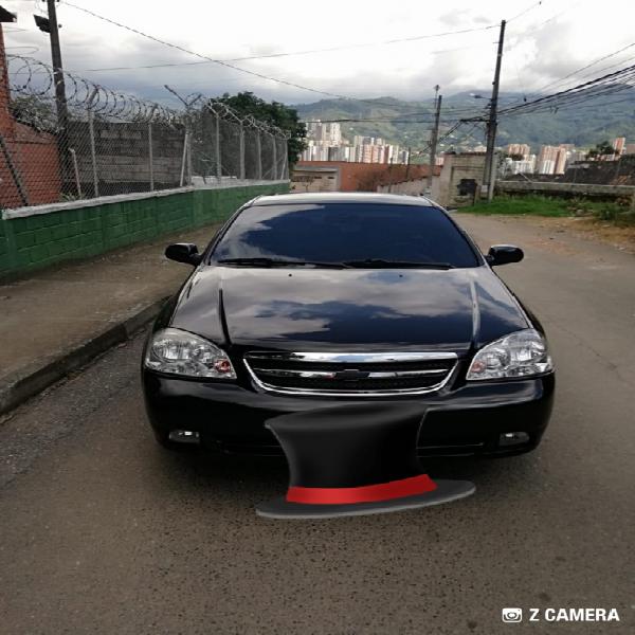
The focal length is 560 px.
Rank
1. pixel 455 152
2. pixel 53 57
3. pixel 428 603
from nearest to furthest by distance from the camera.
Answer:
pixel 428 603, pixel 53 57, pixel 455 152

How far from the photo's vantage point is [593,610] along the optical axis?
204 centimetres

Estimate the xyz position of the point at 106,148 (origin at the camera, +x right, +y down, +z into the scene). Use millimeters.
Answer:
(-3550, -2838, 9484)

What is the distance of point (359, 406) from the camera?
2.39m

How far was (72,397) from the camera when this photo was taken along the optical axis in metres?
3.94

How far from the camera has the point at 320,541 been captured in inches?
94.6

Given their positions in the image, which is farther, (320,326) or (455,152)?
(455,152)

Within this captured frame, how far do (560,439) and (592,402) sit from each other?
77 cm

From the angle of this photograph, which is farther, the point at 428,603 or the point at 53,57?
the point at 53,57

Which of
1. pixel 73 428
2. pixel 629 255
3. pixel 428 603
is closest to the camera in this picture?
pixel 428 603

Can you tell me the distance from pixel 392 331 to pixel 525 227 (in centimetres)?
1912

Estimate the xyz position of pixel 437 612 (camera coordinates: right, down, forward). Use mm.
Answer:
(430, 1055, 2020)

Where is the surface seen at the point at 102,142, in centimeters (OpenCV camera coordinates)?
(-355, -288, 929)

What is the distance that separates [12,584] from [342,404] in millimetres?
1435

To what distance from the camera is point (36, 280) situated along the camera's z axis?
696cm

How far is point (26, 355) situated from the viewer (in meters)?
4.31

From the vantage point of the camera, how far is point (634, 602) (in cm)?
207

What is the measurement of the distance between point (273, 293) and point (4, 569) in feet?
5.49

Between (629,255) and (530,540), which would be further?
(629,255)

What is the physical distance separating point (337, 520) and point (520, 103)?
103 feet

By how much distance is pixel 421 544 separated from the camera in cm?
238

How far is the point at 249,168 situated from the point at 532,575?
687 inches

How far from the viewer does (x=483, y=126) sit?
113ft
